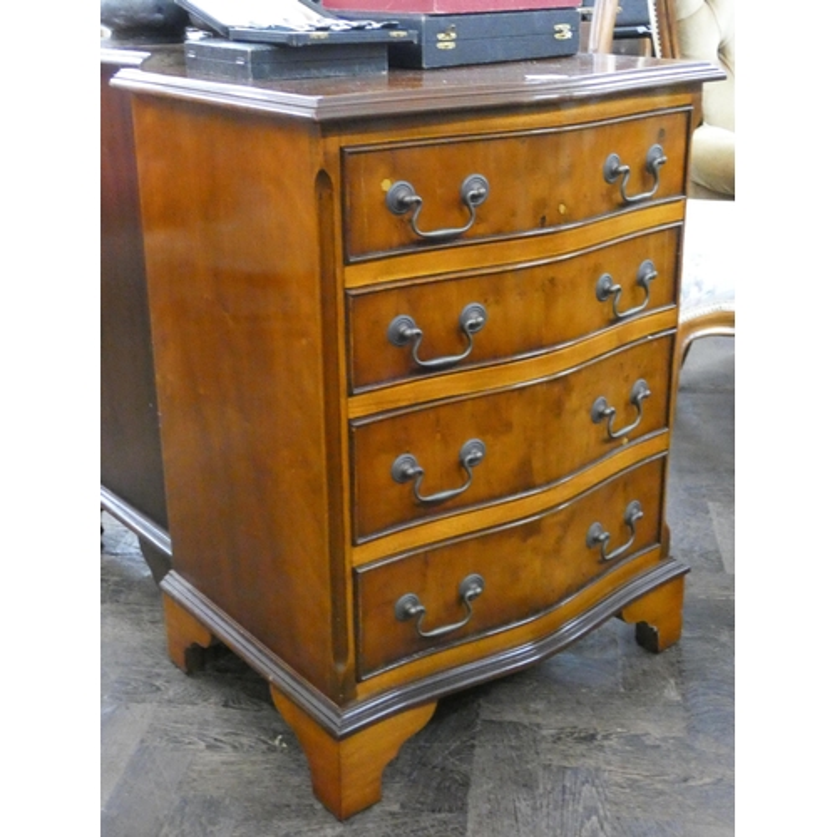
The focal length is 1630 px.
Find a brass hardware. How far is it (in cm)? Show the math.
Position in the image: (415, 201)
Endpoints: (387, 208), (487, 196)
Span in pixels = √((487 - 387)² + (208 - 196)²) = 101 px
True span ≈ 9.2 cm
Depth = focal length × true span / span in pixels = 1630 × 9.2 / 101 = 148.5 cm
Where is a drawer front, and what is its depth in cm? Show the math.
Position in the image: (508, 181)
Endpoints: (344, 208), (685, 154)
Span in pixels = √((685 - 344)² + (208 - 154)²) = 345 px
True span ≈ 32.9 cm
Depth = focal length × true span / span in pixels = 1630 × 32.9 / 345 = 155.4 cm
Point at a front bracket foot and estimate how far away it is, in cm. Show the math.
Position in the image: (350, 754)
Endpoints: (307, 757), (429, 718)
Span in pixels = √((429 - 307)² + (757 - 718)²) = 128 px
True span ≈ 13.1 cm
Depth = focal length × true span / span in pixels = 1630 × 13.1 / 128 = 166.8 cm
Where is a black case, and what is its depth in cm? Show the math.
Position in the image: (484, 37)
Endpoints: (345, 15), (578, 32)
Span in pixels = √((578 - 345)² + (32 - 15)²) = 234 px
True span ≈ 24.1 cm
Depth = focal length × true span / span in pixels = 1630 × 24.1 / 234 = 167.9 cm
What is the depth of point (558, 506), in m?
1.721
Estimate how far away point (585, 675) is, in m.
1.914
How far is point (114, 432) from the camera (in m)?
2.014
